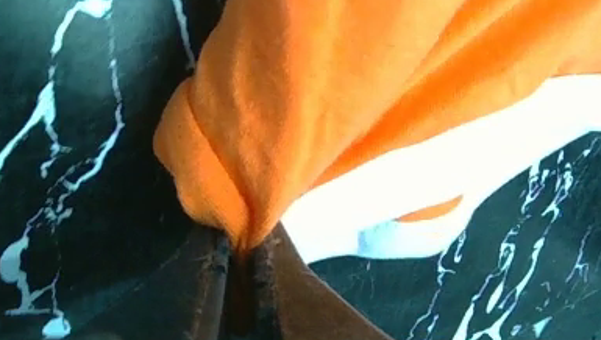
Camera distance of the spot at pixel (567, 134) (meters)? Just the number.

0.216

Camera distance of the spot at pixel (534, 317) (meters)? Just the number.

0.314

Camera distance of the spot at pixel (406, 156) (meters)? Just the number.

0.166

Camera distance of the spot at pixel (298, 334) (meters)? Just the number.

0.080

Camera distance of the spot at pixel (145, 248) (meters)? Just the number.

0.143

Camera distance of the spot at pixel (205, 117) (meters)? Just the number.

0.115

